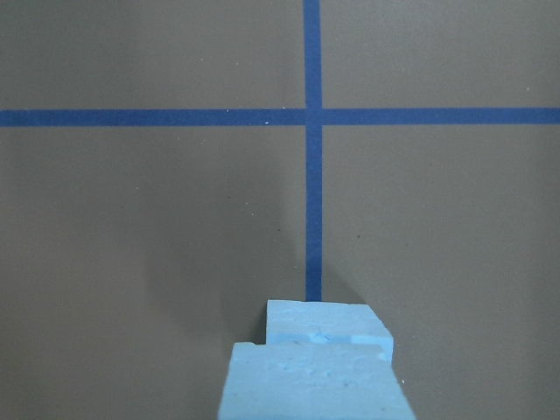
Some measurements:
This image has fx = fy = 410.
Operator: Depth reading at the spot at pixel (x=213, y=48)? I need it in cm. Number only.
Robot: 24.2
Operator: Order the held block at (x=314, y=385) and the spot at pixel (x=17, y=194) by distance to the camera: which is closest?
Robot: held block at (x=314, y=385)
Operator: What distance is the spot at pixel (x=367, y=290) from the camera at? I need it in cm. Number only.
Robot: 25.4
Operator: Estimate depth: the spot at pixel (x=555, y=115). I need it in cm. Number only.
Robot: 24.9
